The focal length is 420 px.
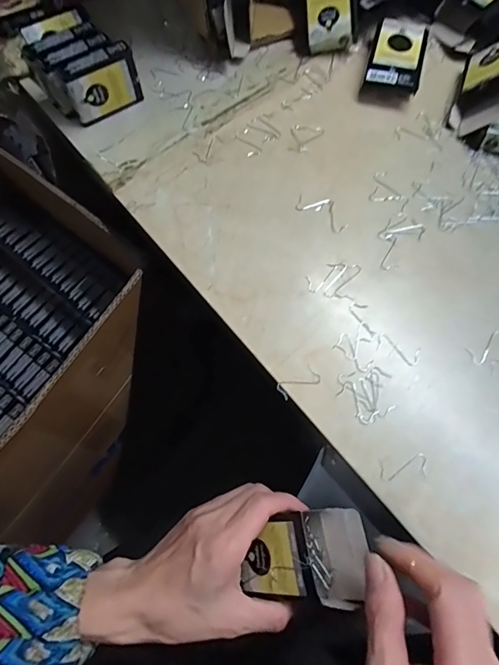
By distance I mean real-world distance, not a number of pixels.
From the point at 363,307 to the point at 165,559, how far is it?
0.246m

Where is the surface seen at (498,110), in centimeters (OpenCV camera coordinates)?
(23.5, -20.9, 39.8)

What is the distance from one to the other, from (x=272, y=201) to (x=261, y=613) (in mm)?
334

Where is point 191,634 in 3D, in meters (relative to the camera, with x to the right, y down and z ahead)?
(-0.038, 0.197, 0.275)

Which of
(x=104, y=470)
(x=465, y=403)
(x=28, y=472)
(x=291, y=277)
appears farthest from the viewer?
(x=104, y=470)

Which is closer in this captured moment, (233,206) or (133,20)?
(233,206)

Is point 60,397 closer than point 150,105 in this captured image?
Yes

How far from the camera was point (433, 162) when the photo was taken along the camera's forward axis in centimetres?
41.4

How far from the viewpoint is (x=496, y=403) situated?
32.9 centimetres

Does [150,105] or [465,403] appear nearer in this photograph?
[465,403]

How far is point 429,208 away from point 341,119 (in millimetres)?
136

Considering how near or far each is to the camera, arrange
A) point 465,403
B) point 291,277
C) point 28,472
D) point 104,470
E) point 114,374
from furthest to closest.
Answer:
point 104,470
point 114,374
point 28,472
point 291,277
point 465,403

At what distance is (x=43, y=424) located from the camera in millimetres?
409

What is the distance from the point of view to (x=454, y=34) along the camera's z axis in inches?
18.65

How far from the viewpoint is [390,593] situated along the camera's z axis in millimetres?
235

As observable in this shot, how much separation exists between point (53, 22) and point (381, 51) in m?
0.343

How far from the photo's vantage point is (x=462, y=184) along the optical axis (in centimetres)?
40.3

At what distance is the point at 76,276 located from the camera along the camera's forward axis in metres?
0.576

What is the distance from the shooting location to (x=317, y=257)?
1.247 feet

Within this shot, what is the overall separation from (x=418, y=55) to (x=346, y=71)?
2.90 inches

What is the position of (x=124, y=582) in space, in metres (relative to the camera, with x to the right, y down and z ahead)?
(-0.086, 0.171, 0.290)

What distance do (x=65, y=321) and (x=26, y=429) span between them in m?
0.249

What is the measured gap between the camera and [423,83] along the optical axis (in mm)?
451
